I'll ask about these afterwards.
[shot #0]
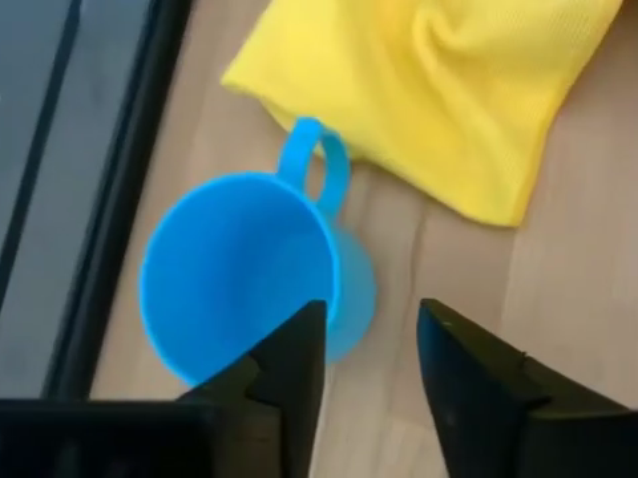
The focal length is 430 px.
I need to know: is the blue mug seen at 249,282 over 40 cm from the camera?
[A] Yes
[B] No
B
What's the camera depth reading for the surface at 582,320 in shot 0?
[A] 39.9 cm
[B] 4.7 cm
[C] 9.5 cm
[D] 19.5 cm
D
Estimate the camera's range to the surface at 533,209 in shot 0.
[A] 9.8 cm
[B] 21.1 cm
B
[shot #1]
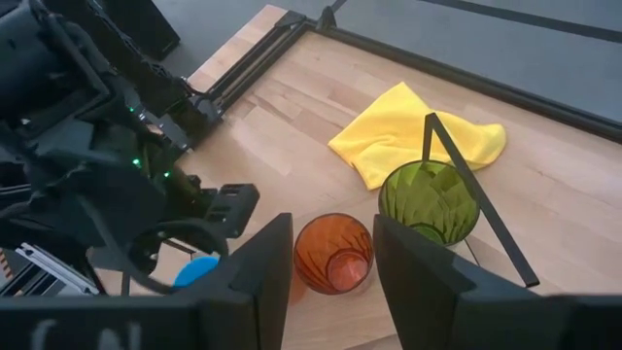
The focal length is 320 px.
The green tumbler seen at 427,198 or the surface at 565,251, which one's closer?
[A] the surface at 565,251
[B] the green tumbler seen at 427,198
B
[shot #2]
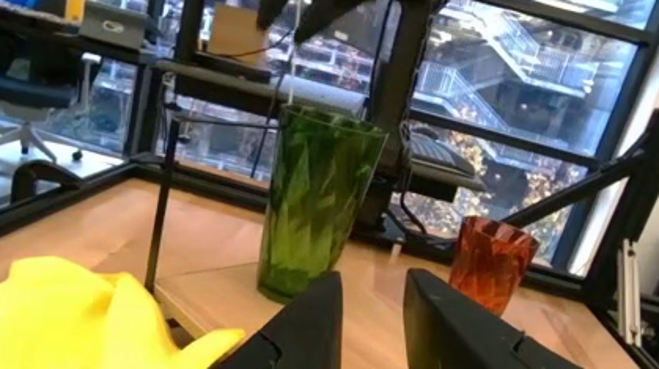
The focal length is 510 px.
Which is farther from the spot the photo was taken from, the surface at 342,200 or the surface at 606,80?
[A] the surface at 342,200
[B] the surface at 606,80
B
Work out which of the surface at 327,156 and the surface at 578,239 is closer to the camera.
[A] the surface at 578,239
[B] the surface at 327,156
B
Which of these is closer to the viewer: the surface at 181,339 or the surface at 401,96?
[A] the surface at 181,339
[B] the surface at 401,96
A
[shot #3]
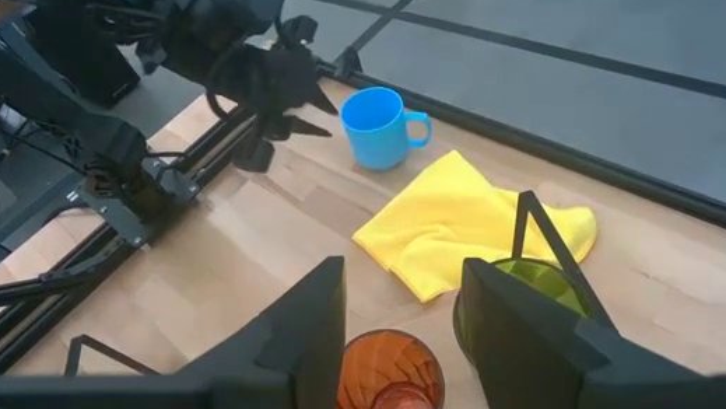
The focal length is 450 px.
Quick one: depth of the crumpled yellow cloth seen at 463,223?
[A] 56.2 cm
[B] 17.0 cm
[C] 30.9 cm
A
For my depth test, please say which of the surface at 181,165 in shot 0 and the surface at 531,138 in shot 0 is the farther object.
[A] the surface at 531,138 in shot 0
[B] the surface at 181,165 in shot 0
B
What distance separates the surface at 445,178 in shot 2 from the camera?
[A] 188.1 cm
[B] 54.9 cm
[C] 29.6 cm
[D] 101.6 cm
D
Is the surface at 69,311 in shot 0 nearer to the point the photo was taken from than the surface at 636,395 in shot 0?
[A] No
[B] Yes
A
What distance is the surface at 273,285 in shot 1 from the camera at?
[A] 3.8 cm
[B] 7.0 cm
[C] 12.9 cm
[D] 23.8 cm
B
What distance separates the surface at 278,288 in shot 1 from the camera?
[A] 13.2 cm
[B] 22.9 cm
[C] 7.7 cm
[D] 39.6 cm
C
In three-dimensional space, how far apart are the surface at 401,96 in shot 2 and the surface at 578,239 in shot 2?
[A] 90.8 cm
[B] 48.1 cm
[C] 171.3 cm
C
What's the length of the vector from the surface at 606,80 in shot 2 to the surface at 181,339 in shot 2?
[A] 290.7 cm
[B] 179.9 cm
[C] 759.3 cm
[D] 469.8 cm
A
